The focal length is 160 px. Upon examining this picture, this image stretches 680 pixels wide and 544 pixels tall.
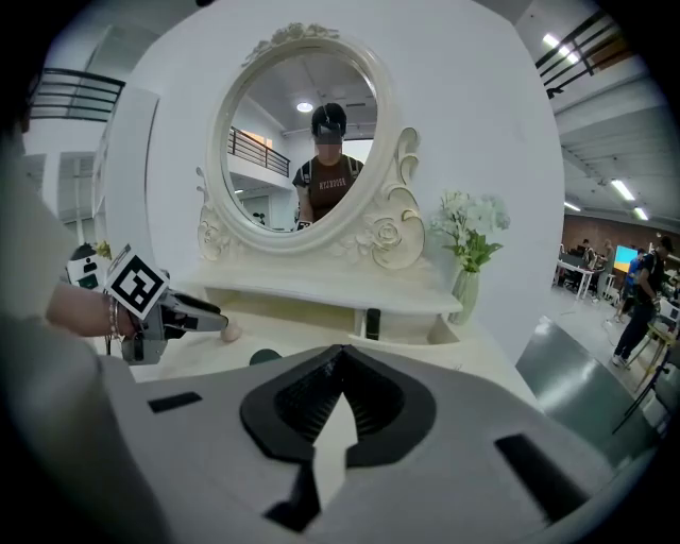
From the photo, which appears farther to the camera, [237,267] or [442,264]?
[237,267]

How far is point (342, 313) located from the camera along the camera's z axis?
36.9cm

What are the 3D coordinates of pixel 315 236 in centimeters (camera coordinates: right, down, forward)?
(-6.1, -6.9, 34.9)

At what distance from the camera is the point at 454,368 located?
0.163 metres

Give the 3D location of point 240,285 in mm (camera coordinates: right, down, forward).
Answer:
(-214, 38, 303)

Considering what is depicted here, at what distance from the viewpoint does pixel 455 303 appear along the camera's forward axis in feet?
0.766

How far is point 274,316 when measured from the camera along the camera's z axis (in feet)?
1.177

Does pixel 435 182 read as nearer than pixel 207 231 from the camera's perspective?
Yes

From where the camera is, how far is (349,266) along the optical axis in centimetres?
36.9

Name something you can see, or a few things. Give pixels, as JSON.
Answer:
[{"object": "oval mirror", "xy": [300, 148]}]

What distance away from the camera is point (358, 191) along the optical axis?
0.305 metres

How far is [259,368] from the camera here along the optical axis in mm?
70

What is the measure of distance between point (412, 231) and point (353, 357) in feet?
0.990

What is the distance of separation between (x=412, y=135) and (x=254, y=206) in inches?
230.49

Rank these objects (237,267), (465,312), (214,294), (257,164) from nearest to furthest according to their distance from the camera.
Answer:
(465,312)
(214,294)
(237,267)
(257,164)

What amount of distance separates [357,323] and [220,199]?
47.9 centimetres

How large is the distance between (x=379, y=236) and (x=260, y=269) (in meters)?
0.322

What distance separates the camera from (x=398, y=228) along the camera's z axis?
310mm
